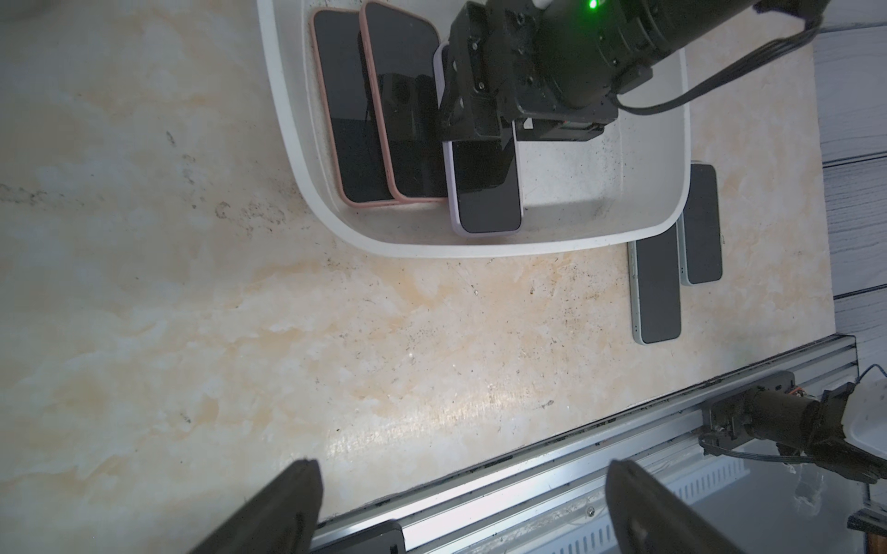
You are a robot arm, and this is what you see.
From the wrist cam's viewpoint, getting the tool on the pink-edged phone at pixel x=358, y=164 means going up.
I need to move sideways to line up with the pink-edged phone at pixel x=358, y=164, and the move is 8 cm left.
In the gripper's forward direction, the gap from the tips to the pink-edged phone at pixel x=358, y=164 measures 21 cm.
